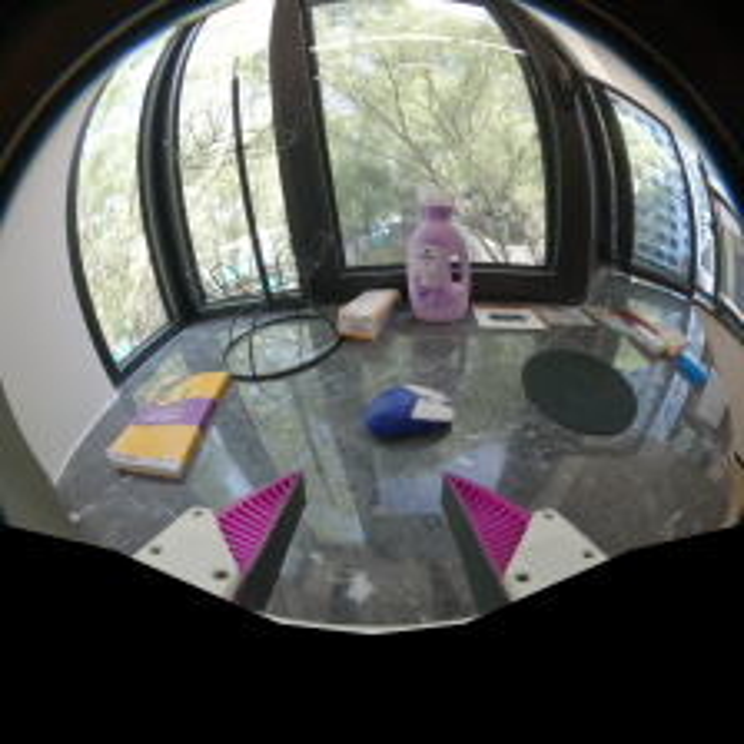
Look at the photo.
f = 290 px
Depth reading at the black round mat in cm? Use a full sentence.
The z-distance from the camera to the black round mat is 35.9 centimeters.
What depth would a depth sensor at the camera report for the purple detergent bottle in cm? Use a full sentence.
The purple detergent bottle lies at roughly 55.9 centimeters from the camera.
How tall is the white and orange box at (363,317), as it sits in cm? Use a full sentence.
The white and orange box at (363,317) stands 5.7 centimeters high.
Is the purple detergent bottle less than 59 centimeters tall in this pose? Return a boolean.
True
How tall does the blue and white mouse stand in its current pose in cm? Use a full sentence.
The blue and white mouse rises 4.3 centimeters from the countertop.
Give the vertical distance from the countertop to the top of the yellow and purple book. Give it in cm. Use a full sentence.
The top of the yellow and purple book is 2.0 centimeters above the countertop.
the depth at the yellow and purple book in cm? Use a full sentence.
The z-distance from the camera to the yellow and purple book is 33.8 centimeters.
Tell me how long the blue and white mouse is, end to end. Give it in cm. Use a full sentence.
End to end, the blue and white mouse spans about 10.6 centimeters.
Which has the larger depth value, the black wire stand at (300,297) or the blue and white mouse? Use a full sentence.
As for the black wire stand at (300,297) and the blue and white mouse, the farther away is the black wire stand.
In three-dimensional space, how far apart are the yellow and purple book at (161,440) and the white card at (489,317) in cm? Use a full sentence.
As the crow flies, the yellow and purple book at (161,440) to the white card at (489,317) is 65.9 centimeters.
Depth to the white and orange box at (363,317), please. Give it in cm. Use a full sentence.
Measured from the camera, the white and orange box at (363,317) is 52.9 centimeters away.
